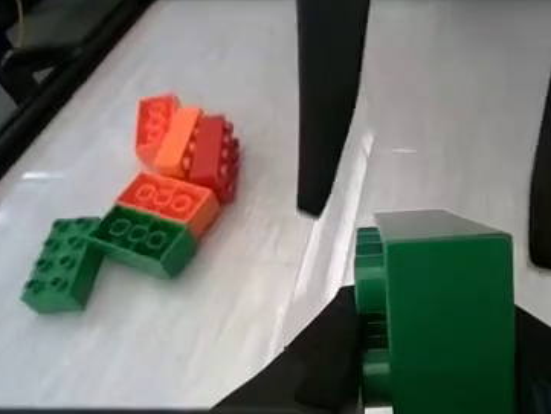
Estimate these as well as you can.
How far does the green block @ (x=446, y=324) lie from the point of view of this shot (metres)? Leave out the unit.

0.073

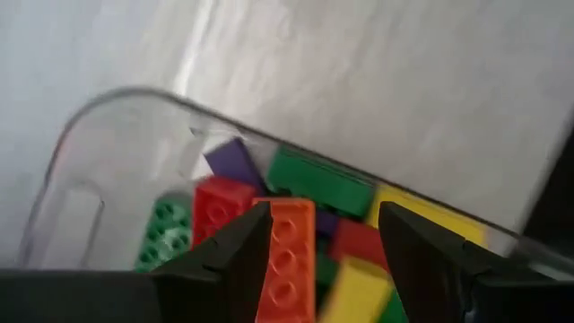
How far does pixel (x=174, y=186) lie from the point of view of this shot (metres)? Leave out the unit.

0.207

